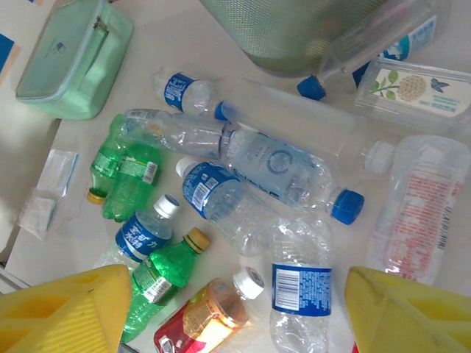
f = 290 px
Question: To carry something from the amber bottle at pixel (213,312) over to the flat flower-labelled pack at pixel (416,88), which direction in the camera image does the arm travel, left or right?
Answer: right

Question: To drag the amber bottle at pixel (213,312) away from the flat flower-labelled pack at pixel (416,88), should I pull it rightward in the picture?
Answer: no

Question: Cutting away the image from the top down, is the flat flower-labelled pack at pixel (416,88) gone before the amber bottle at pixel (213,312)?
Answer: yes

